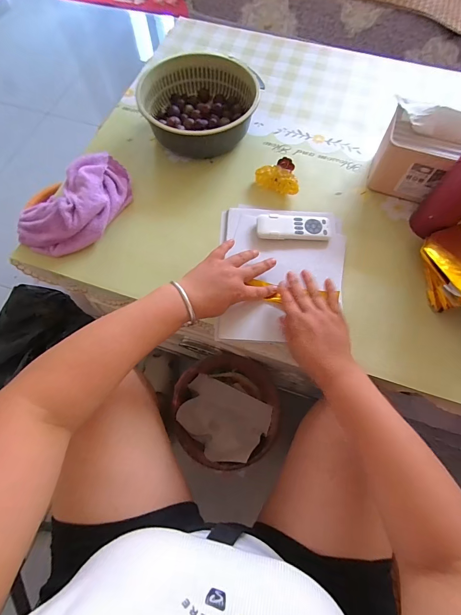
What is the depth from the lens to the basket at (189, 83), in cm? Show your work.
Edges: (135, 97), (259, 97)
True span across the line of sight ≈ 24.9 cm
Span in the image = 259 - 135 = 124 px
Focal length ≈ 320 px
Distance from the camera = focal length × true span / span in the image = 320 × 24.9 / 124 = 64.3 cm
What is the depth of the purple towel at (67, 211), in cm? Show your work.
Edges: (32, 250), (122, 166)
True span across the line of sight ≈ 21.1 cm
Span in the image = √((122 - 32)² + (250 - 166)²) = 123 px
Distance from the camera = focal length × true span / span in the image = 320 × 21.1 / 123 = 54.9 cm
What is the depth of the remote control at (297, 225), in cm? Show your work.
Edges: (256, 226), (330, 228)
True span across the line of sight ≈ 12.8 cm
Span in the image = √((330 - 256)² + (228 - 226)²) = 74 px
Distance from the camera = focal length × true span / span in the image = 320 × 12.8 / 74 = 55.4 cm
